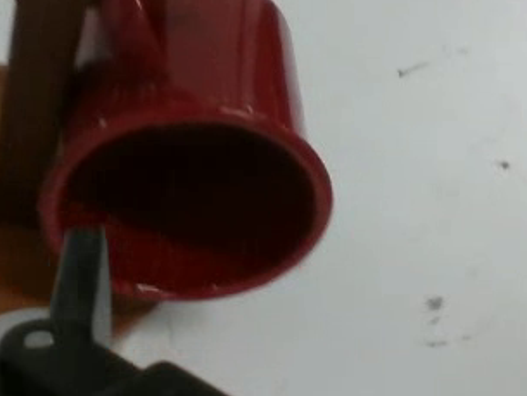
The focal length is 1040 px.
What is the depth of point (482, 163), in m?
0.520
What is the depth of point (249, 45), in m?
0.352
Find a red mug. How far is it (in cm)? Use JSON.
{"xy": [189, 158], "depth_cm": 41.7}
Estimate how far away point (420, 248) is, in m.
0.474
